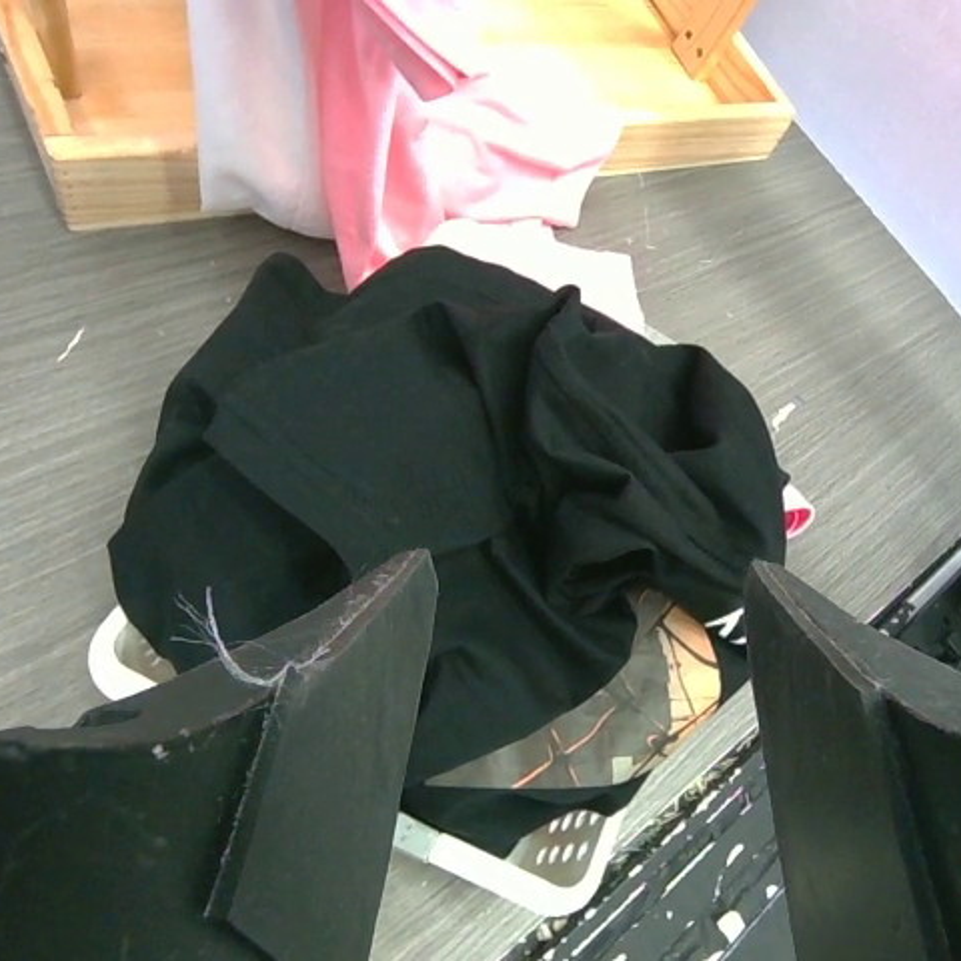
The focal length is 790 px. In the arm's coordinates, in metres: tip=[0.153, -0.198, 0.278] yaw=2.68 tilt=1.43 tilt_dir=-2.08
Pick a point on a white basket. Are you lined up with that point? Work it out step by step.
White basket: at (551, 875)
Going straight down, the gripper lands at: (435, 736)
Offset right in the picture ≈ 0.064 m
Offset up in the picture ≈ -0.036 m
Picture right, in the arm's axes = (cos(yaw), sin(yaw)) = (cos(2.68), sin(2.68)) = (-0.895, 0.445)
Picture up, in the arm's axes = (-sin(yaw), cos(yaw)) = (-0.445, -0.895)
Move = offset right × picture right + offset up × picture up = 0.064 × (-0.895, 0.445) + (-0.036) × (-0.445, -0.895) = (-0.041, 0.061) m
Target = tip + move = (0.153, -0.198) + (-0.041, 0.061) = (0.112, -0.137) m
Distance to move = √((-0.041)² + 0.061²) = 0.073 m
Lined up (within 0.02 m)? 0.073 ≥ 0.02, so no
